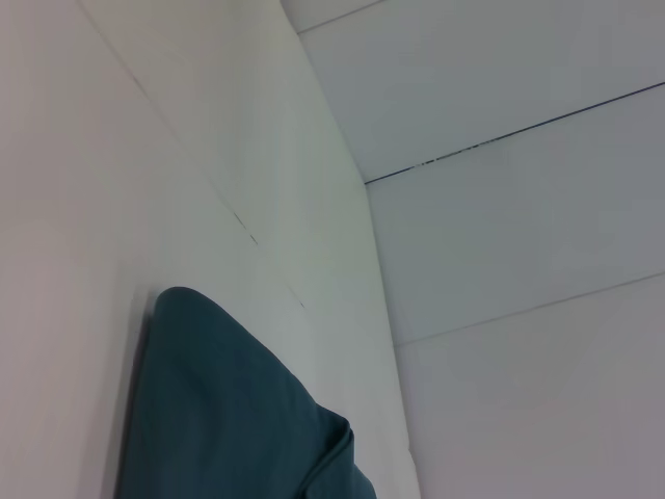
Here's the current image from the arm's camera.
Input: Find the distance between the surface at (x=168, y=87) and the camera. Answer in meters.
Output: 0.459
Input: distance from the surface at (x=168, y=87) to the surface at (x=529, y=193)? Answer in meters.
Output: 0.846
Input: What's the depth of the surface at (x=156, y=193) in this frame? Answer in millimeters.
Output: 392
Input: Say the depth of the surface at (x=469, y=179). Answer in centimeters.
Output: 122.4
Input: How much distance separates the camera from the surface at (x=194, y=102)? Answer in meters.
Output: 0.504
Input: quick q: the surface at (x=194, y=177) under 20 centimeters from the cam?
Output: No.
